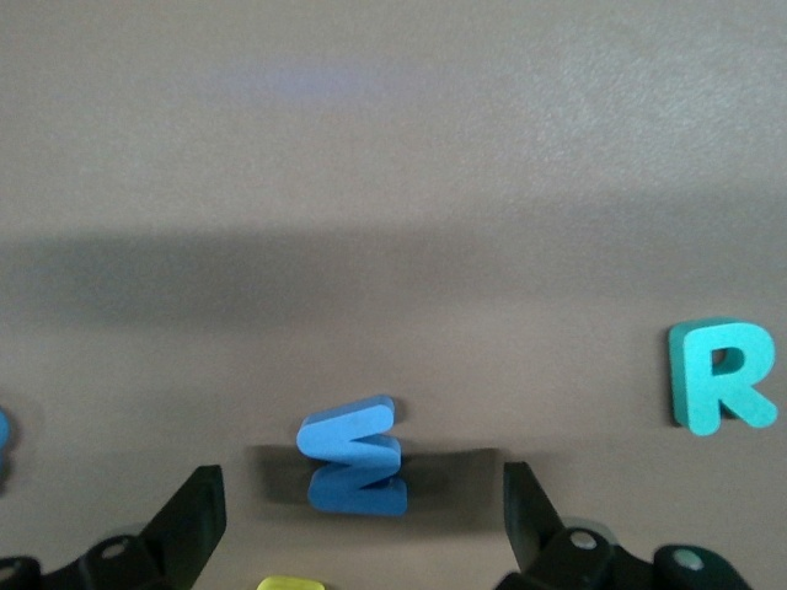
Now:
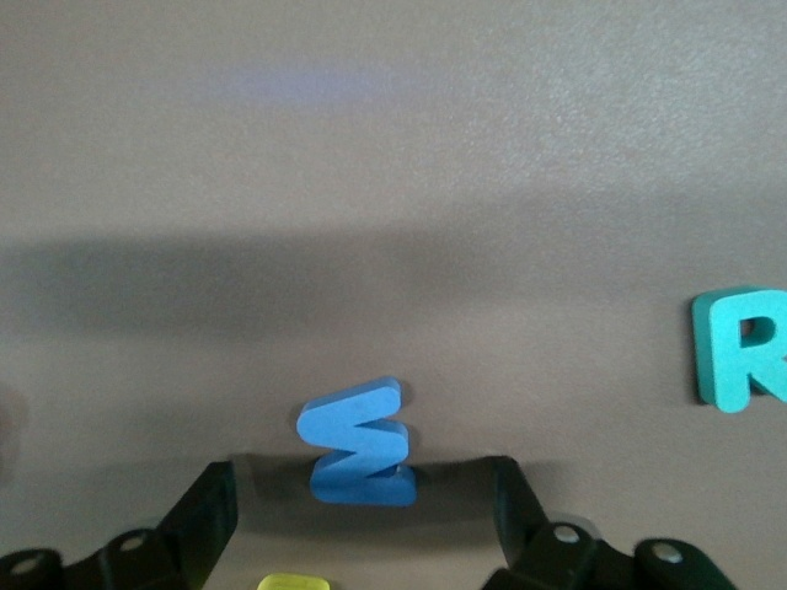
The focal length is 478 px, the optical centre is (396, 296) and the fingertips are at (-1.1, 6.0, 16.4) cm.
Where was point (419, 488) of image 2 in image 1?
[411, 499]
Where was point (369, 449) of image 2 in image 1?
[363, 463]
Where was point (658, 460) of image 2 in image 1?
[636, 477]
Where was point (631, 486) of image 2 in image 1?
[610, 501]
